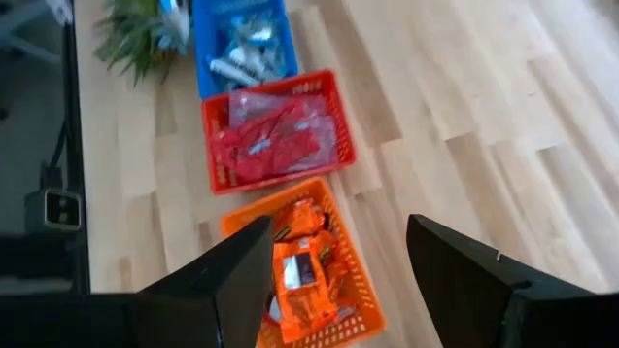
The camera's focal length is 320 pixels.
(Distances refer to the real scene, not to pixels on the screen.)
Between pixel [159, 53] and pixel [535, 290], the distance is 18.1 in.
The picture puts pixel [291, 103] at a depth of 13.7 in.
In this image, the depth of pixel [93, 213] is roughly 15.6 in.
The depth at pixel [593, 63] is 14.7 in.
The picture puts pixel [535, 290] at a depth of 2.3 in.
The actual distance between pixel [93, 213] and pixel [46, 21] is close to 13.3 in.
Measured from the camera, pixel [46, 21] is 19.6 in away.
